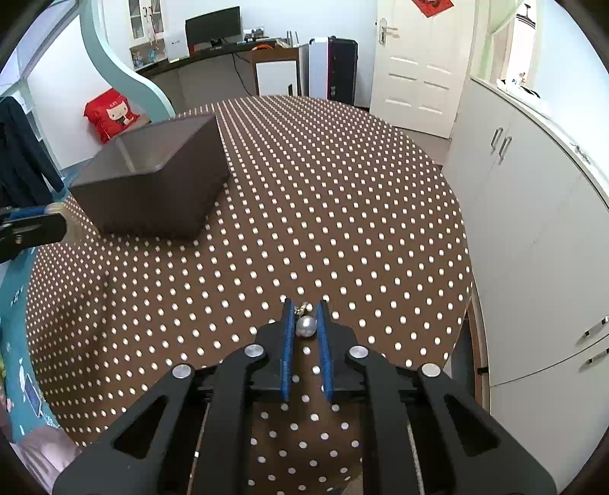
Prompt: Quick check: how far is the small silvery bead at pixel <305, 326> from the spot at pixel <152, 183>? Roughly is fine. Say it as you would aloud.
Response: Thirteen centimetres.

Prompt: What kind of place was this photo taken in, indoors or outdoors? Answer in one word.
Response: Indoors

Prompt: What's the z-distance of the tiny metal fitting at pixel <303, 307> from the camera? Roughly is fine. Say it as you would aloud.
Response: Fourteen centimetres.

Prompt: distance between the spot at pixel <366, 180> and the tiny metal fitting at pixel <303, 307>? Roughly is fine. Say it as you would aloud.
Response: Fourteen centimetres.

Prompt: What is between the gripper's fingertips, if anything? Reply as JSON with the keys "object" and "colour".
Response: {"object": "small round bead-like item", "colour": "silvery"}

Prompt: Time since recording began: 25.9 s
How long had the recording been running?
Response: 25.9 seconds

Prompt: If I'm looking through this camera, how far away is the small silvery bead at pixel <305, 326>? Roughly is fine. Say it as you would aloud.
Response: Twelve centimetres.

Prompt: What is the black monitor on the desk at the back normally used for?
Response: It is used for displaying images and text from a computer.

